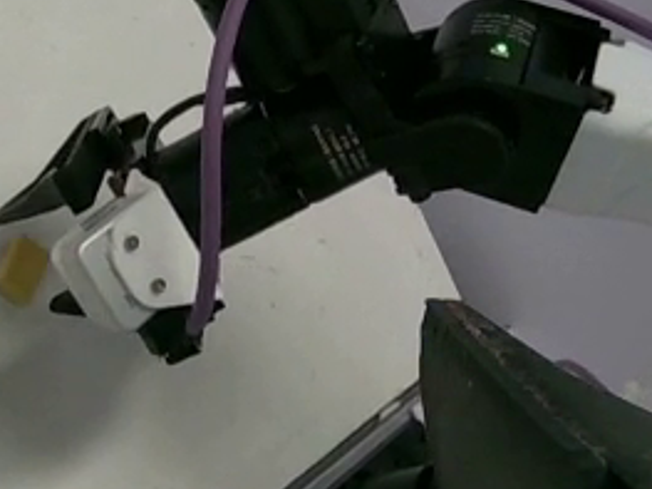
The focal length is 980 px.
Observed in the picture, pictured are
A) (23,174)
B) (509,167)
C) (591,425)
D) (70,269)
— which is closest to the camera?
(591,425)

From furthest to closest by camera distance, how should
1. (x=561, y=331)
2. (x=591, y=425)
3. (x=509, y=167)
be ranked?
(x=561, y=331) > (x=509, y=167) > (x=591, y=425)

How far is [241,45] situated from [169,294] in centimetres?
10.5

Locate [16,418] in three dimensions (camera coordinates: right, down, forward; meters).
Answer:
(-0.161, 0.090, 0.494)

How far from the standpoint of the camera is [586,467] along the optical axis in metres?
0.086

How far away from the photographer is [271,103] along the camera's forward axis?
41.6 centimetres

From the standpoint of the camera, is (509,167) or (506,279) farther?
(506,279)

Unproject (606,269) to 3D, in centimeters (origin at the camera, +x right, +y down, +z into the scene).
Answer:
(22.9, 2.0, 84.1)

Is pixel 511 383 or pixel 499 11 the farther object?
pixel 499 11

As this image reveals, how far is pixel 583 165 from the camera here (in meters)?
0.391

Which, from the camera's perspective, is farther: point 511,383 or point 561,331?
point 561,331

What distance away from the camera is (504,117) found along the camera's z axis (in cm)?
38.4

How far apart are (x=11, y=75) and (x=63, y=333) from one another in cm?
15.8

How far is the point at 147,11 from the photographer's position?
66.8 cm

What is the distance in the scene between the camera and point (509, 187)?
40.2 centimetres

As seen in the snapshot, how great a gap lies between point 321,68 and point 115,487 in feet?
0.885

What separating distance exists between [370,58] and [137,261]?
0.122 metres

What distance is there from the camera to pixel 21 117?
554 millimetres

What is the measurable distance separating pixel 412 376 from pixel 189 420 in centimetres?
24.0

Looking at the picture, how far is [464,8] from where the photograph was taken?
1.368ft

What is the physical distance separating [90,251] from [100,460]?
204 mm

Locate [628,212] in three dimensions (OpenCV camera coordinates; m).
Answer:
(0.119, -0.013, 0.403)

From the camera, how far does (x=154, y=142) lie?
444 millimetres
